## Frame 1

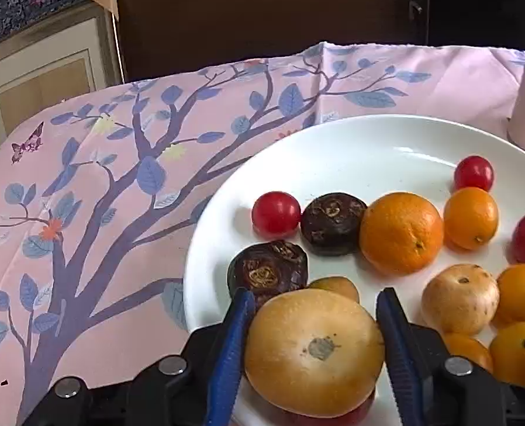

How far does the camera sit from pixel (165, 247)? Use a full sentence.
The estimated depth of pixel (165, 247) from the camera is 24 cm.
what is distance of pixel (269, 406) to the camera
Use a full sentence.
Pixel (269, 406) is at a depth of 14 cm.
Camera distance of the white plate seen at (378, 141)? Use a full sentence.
In camera coordinates, the white plate seen at (378, 141) has a depth of 26 cm.
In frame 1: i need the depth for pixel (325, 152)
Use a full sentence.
The distance from the camera to pixel (325, 152) is 26 cm.
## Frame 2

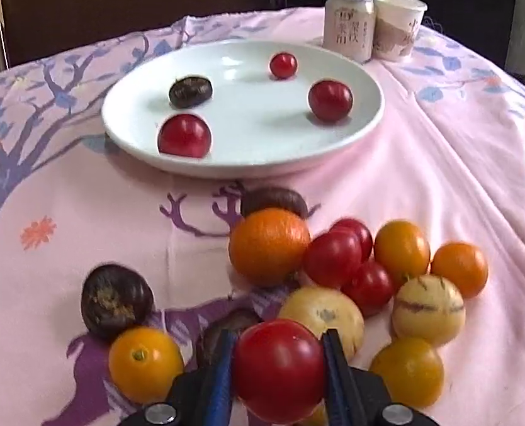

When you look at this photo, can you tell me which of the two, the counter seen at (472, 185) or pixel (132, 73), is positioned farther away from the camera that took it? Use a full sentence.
Of the counter seen at (472, 185) and pixel (132, 73), the camera is farther from pixel (132, 73).
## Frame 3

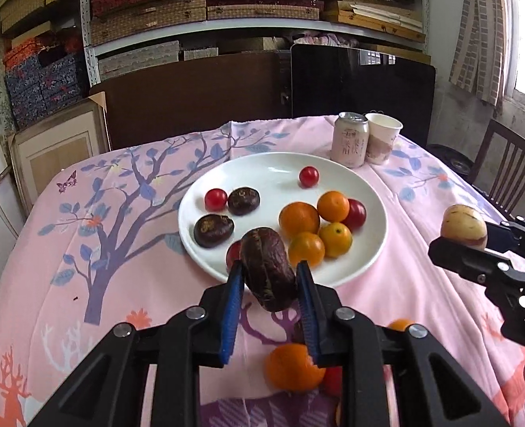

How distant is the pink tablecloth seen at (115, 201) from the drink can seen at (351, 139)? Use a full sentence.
Taking depth into account, the drink can seen at (351, 139) and the pink tablecloth seen at (115, 201) are 40 cm apart.
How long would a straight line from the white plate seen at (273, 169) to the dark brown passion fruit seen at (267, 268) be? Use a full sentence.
From the white plate seen at (273, 169) to the dark brown passion fruit seen at (267, 268) it is 29 cm.
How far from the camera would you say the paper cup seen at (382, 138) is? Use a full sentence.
In this image, the depth of the paper cup seen at (382, 138) is roughly 38 cm.
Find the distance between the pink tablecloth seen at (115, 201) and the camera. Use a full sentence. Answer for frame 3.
The z-distance from the camera to the pink tablecloth seen at (115, 201) is 35 cm.
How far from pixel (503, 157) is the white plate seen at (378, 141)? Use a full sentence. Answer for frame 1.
From the white plate seen at (378, 141) to pixel (503, 157) it is 10 cm.
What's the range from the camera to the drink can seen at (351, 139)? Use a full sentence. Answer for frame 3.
The estimated depth of the drink can seen at (351, 139) from the camera is 37 cm.
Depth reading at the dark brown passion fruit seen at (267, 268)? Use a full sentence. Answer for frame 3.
From the lens, the dark brown passion fruit seen at (267, 268) is about 11 cm away.
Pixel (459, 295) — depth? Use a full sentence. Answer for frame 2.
Pixel (459, 295) sits 18 cm from the camera.
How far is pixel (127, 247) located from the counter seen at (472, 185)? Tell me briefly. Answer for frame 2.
Straight-line distance, pixel (127, 247) to the counter seen at (472, 185): 27 cm.
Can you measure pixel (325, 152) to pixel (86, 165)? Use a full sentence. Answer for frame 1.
The estimated distance from pixel (86, 165) to pixel (325, 152) is 24 cm.
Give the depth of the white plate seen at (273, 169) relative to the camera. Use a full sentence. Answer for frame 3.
The white plate seen at (273, 169) has a depth from the camera of 38 cm.
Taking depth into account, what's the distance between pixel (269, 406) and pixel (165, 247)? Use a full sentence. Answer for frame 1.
In the real scene, pixel (269, 406) and pixel (165, 247) are separated by 14 cm, point to point.
